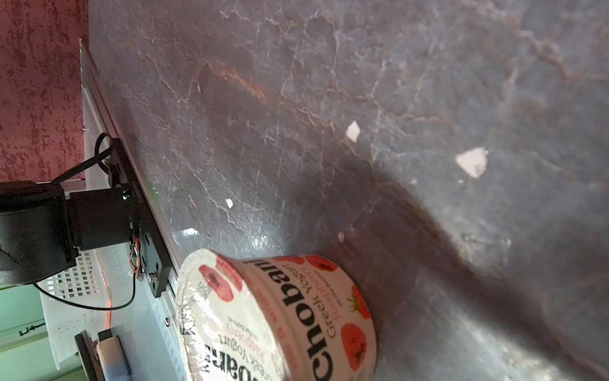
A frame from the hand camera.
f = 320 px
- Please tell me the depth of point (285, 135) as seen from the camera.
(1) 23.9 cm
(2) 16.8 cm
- 2
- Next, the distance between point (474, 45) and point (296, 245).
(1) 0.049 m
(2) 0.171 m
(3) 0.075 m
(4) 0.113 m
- 4
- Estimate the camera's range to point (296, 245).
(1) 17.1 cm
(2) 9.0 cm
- 1
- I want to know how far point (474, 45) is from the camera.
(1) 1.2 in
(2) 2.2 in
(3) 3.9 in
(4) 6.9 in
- 3
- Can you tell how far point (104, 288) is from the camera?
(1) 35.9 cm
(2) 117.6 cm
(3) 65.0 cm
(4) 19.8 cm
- 3
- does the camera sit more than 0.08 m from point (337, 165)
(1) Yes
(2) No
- 1
